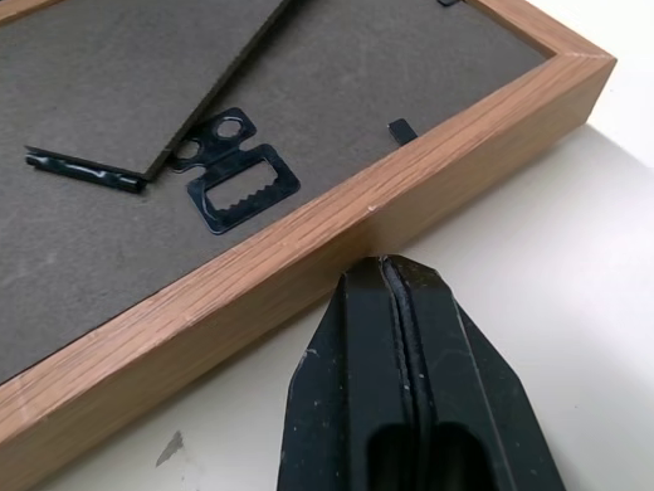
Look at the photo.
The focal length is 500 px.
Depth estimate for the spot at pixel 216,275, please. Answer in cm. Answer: Somewhere near 8.6 cm.
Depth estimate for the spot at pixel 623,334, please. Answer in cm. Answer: Somewhere near 10.1 cm.
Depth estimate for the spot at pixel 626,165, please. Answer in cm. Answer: Somewhere near 12.1 cm.
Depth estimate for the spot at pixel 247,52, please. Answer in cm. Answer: Somewhere near 11.8 cm.
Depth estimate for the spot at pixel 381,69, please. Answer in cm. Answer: Somewhere near 11.5 cm.
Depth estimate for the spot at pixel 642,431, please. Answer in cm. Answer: Somewhere near 9.2 cm.
